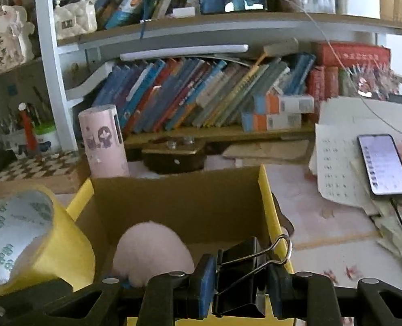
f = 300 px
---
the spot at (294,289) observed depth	9.1 centimeters
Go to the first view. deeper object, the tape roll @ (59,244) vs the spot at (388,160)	the spot at (388,160)
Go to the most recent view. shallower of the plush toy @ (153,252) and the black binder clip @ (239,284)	the black binder clip
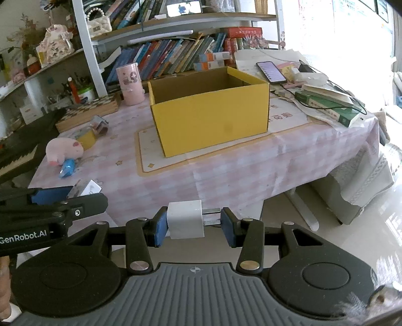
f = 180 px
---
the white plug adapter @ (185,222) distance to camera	12.8 centimeters
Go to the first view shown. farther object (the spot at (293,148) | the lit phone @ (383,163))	the spot at (293,148)
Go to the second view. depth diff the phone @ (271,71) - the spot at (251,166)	24.8 centimeters
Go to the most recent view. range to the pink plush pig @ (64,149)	39.7 centimeters
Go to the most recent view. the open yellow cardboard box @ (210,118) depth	35.5 centimeters
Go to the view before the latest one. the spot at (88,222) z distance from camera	38.5 centimeters
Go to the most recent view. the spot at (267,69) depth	64.6 centimeters
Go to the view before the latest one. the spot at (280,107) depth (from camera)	72.4 centimeters
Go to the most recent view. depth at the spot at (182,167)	36.0 centimeters
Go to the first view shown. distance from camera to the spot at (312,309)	6.9 centimeters
